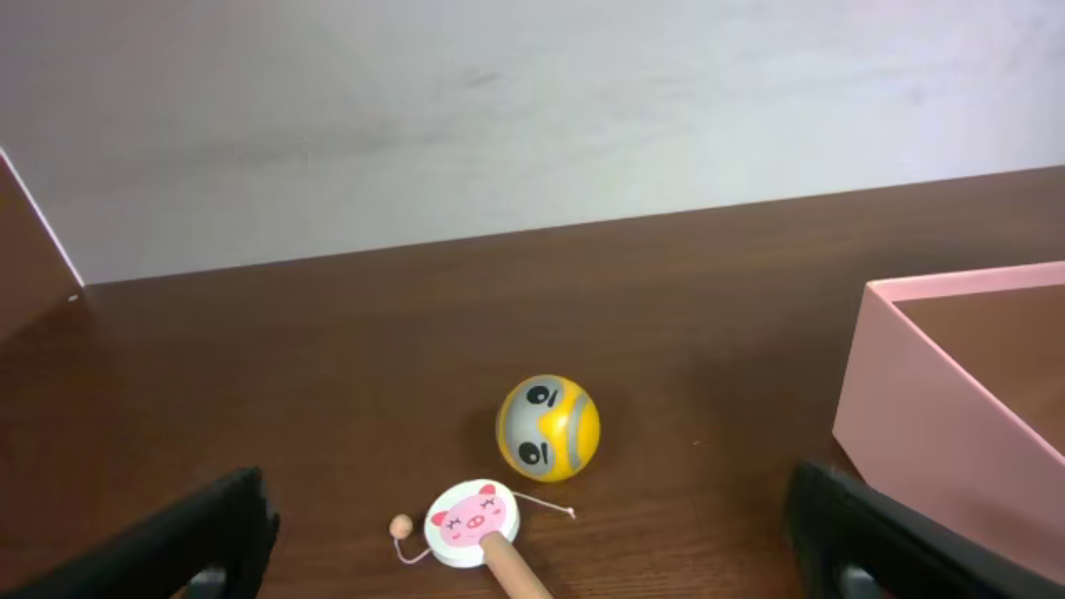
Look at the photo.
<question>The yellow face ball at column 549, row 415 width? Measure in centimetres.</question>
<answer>It measures about 5.5 cm.</answer>
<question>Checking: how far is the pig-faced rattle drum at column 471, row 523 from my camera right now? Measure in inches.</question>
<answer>The depth is 11.0 in.</answer>
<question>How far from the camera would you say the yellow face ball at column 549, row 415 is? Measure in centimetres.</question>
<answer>Looks like 28.2 cm.</answer>
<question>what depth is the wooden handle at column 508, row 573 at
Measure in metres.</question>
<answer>0.252 m from the camera.</answer>
